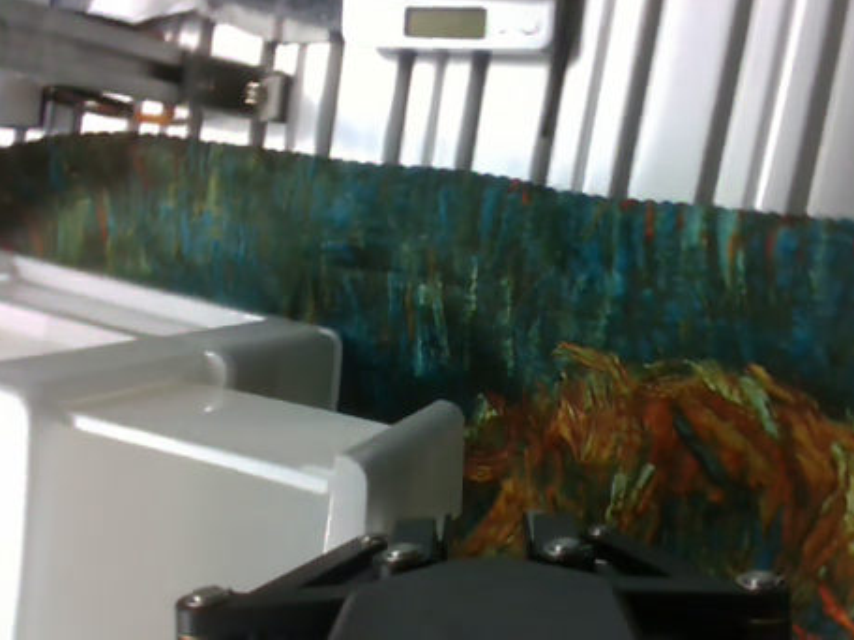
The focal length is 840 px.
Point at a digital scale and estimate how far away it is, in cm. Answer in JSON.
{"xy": [414, 6], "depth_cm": 40.5}
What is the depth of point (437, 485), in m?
0.289
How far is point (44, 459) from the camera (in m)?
0.268
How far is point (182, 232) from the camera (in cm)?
47.4
